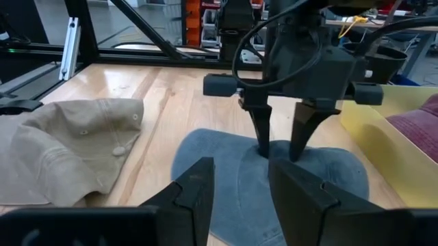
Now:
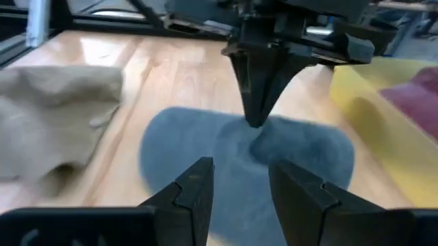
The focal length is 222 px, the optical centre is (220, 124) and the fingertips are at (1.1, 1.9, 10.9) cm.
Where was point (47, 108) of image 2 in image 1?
[76, 138]
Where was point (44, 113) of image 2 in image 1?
[72, 143]
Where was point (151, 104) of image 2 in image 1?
[168, 132]
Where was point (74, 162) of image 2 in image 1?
[99, 189]
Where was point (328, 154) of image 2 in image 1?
[342, 175]
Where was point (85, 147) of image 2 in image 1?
[109, 174]
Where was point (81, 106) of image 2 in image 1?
[105, 136]
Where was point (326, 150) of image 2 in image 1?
[340, 171]
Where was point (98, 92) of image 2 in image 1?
[120, 123]
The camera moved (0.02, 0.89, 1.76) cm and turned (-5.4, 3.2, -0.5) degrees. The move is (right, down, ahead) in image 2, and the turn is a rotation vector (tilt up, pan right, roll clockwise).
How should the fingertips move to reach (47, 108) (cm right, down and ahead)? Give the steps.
In image 1: (76, 138)
Lens distortion: small
With the camera's turn undone = (76, 138) rotated by (5.4, -3.2, 0.5) degrees = (58, 116)
Parallax in x = 58 − 47 = 11 px
Pixels from centre = 58 − 220 = -162 px
Depth = (focal length × move right − pixels from centre × move ahead) / parallax = (222 × 0.02 − (-162) × 1.76) / 11 = (4.44 − (-285.12)) / 11 = 289.56 / 11 = 26.3 cm
Right of the camera ≈ -20.8 cm
Down from the camera ≈ -2.0 cm
From the fingertips = (right, down, depth) − fingertips = (-20.8, -2.0, 26.3) − (1.1, 1.9, 10.9) = (-21.9, -3.9, 15.4) cm
Would closing now pinch that exact spot? no
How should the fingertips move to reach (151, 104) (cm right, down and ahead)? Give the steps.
In image 1: (168, 132)
Lens distortion: small
With the camera's turn undone = (168, 132) rotated by (5.4, -3.2, 0.5) degrees = (155, 111)
Parallax in y = 111 − 104 = 7 px, too small to triangulate
Depth ≈ 32.0 cm
Right of the camera = (x − centre x) × depth / focal length = (151 − 220) × 32.0 / 222 = -9.9 cm
Down from the camera = (y − centre y) × depth / focal length = (104 − 124) × 32.0 / 222 = -2.9 cm
From the fingertips = (right, down, depth) − fingertips = (-9.9, -2.9, 32.0) − (1.1, 1.9, 10.9) = (-11.0, -4.8, 21.1) cm
Would closing now pinch that exact spot? no
